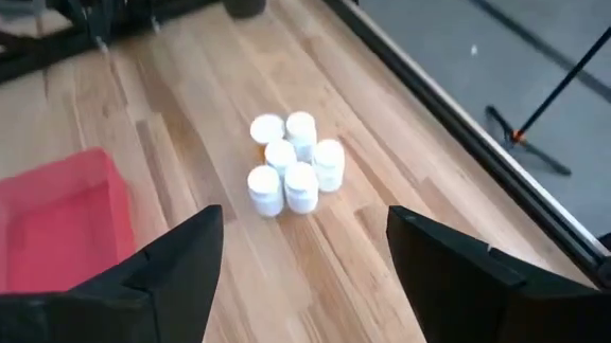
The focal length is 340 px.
Operator: What distance lies between the white-capped bottle at [279, 151] and the tips of the gripper? Use a full sentence.
Robot: The Euclidean distance from the gripper fingertips to the white-capped bottle at [279, 151] is 30.8 cm.
Operator: how much further forward from the jaw tips to the white bottle at [300, 184]
Use a full sentence.
Robot: The fingertips would draw even with the white bottle at [300, 184] after a forward move of 26.0 cm.
